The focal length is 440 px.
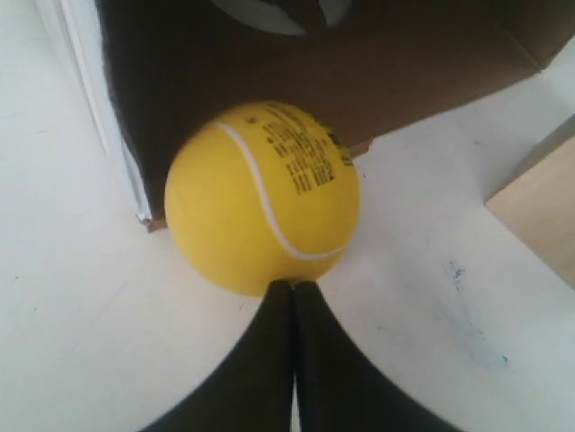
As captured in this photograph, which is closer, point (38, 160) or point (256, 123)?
point (256, 123)

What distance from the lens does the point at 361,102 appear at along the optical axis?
21.2 cm

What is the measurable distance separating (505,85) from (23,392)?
25.8cm

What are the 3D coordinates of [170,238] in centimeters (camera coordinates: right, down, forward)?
(-4.2, 1.5, 16.0)

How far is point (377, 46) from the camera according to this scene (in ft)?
0.771

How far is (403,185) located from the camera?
0.197 metres

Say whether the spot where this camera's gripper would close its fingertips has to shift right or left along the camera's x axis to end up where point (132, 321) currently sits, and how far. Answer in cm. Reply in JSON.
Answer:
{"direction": "left", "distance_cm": 5.1}

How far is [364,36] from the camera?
23.7 centimetres

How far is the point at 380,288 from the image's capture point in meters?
0.168

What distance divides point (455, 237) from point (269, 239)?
105 millimetres

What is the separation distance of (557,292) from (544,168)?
0.055 metres

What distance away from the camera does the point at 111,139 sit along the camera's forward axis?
122mm

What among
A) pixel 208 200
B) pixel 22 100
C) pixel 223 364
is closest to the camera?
pixel 223 364

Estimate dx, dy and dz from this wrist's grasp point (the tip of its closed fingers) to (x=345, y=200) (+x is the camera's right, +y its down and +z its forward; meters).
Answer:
(0.015, -0.031, 0.007)

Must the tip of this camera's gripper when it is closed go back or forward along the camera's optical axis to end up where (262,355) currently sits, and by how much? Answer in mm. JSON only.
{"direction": "back", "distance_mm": 39}

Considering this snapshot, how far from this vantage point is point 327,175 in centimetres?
12.3

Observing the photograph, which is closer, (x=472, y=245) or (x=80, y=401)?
(x=80, y=401)

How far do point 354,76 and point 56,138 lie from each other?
136 millimetres

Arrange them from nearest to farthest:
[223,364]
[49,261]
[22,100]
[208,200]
[223,364] < [208,200] < [49,261] < [22,100]

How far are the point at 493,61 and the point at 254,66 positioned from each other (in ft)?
0.457

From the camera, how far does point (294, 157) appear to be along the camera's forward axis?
0.120m

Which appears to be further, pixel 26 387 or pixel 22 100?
pixel 22 100

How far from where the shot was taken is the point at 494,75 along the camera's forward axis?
246 mm

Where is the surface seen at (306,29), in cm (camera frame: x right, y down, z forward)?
(1.1, -8.6, 22.9)

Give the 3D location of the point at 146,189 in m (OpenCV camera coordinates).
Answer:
(-0.042, -0.002, 0.134)

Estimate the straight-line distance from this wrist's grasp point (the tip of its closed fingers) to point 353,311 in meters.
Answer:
0.048

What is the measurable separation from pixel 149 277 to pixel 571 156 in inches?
6.08
